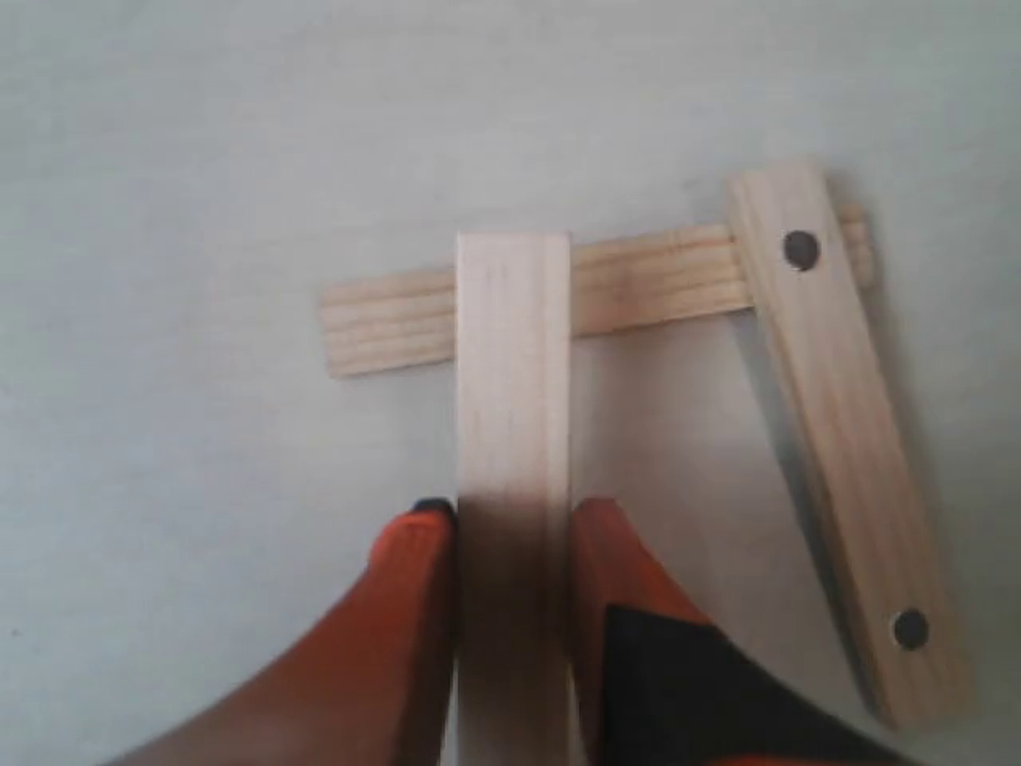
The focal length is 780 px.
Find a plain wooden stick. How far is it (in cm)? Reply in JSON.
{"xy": [514, 374], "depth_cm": 10.6}
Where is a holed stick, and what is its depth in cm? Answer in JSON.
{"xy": [839, 449], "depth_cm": 14.1}
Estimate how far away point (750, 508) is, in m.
0.15
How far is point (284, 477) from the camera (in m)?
0.15
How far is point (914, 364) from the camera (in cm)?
15.7
